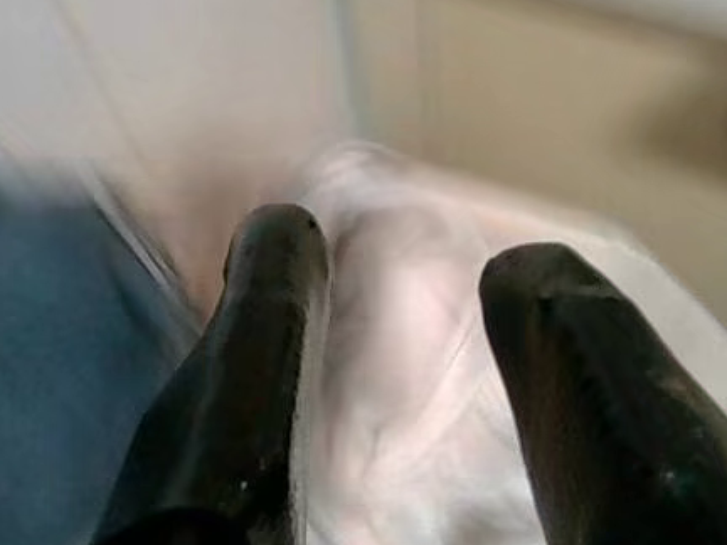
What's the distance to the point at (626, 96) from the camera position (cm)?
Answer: 31.0 cm, roughly.
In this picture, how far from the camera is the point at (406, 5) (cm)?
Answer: Roughly 34.9 cm from the viewpoint.
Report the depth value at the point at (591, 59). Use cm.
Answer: I'd estimate 30.7 cm.
